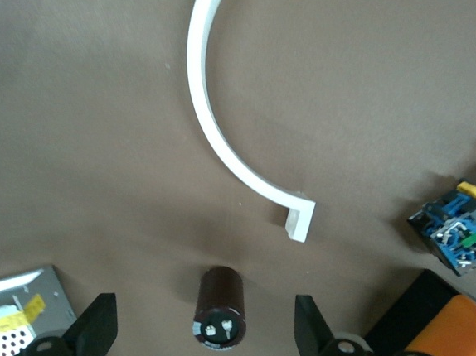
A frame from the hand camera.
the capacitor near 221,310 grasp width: 2.7 centimetres
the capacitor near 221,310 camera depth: 17.6 centimetres
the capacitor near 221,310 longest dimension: 5.2 centimetres
